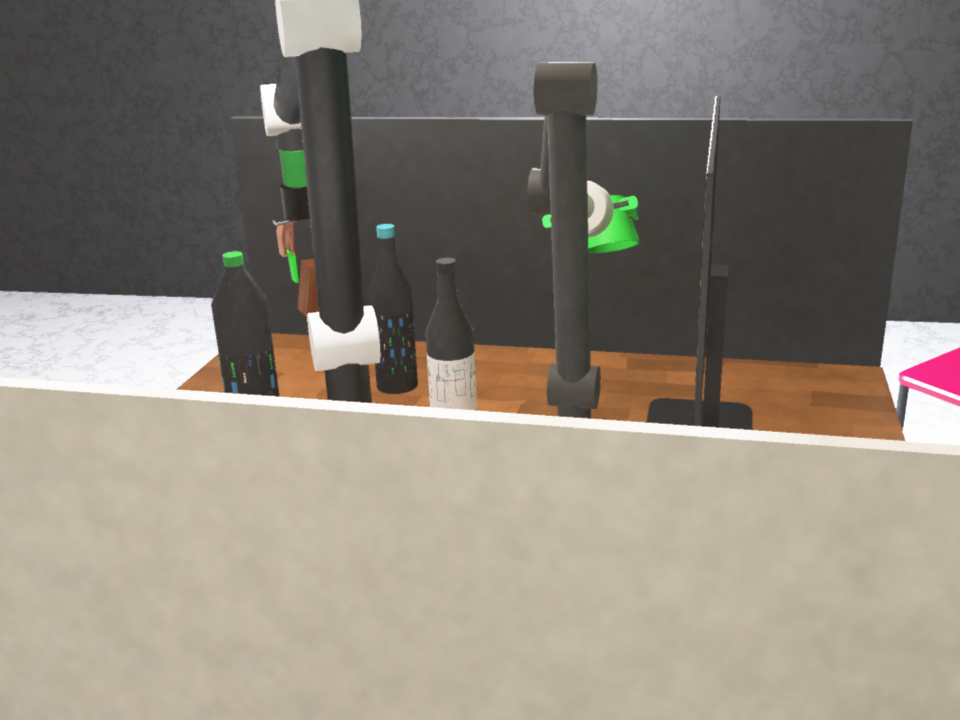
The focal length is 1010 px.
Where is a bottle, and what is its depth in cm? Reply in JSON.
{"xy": [393, 319], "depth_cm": 176.5}
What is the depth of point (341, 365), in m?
1.55
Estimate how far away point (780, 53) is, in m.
4.17
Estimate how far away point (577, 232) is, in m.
1.32
